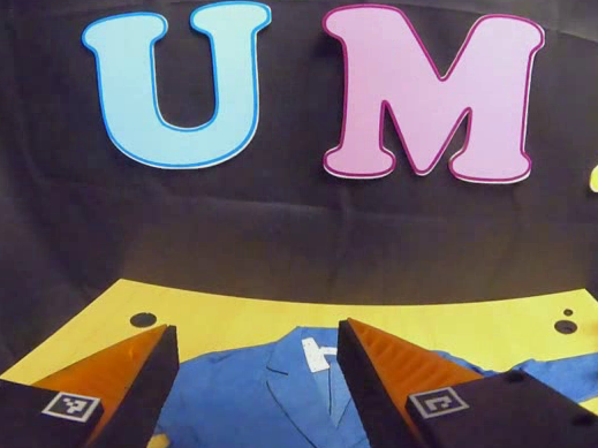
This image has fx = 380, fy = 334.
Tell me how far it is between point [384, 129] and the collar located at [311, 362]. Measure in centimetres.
42.3 centimetres.

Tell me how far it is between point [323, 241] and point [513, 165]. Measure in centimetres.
34.7 centimetres.

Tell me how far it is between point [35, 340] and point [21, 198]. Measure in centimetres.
41.8 centimetres.

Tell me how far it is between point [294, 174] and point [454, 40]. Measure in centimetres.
32.6 centimetres.

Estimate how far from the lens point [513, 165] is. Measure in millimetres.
505 millimetres.

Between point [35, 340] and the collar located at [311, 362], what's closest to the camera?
The collar located at [311, 362].

